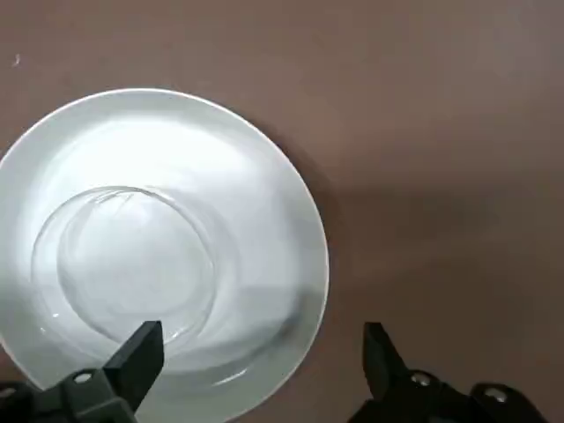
The spot at (544, 402) is it farther from camera than the spot at (214, 122)?
A) No
B) Yes
B
Could you check if the spot at (28, 173) is closer to the camera than 13 cm?
A) Yes
B) No
B
What's the z-distance of the spot at (353, 18) from the camera?
A) 17.6 cm
B) 32.8 cm
C) 61.2 cm
A
